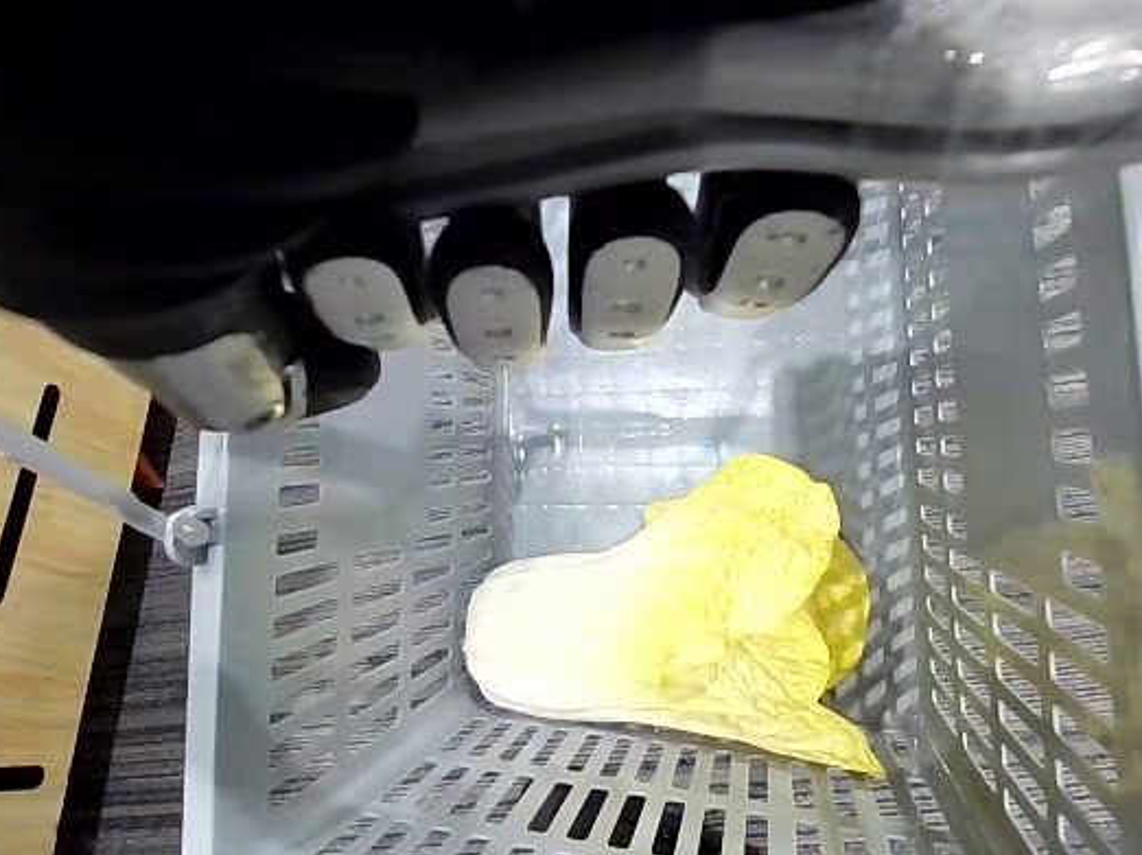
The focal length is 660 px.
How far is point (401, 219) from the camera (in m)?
0.077
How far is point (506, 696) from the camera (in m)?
0.303
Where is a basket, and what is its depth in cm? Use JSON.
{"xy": [989, 381], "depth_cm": 18.5}
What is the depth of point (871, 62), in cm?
5.7
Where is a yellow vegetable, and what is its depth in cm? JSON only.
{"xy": [596, 652], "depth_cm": 30.4}
